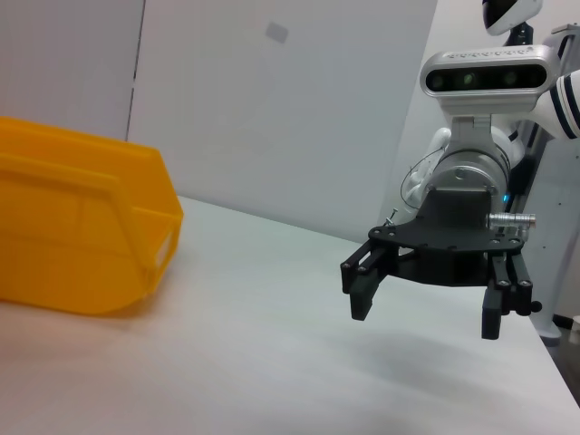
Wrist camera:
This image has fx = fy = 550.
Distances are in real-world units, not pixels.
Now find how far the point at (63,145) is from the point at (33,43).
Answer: roughly 386 millimetres
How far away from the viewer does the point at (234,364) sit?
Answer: roughly 423 millimetres
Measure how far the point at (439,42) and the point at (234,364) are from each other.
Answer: roughly 2234 millimetres
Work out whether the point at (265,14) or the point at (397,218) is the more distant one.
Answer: the point at (397,218)
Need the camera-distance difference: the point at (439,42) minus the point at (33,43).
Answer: roughly 1545 millimetres
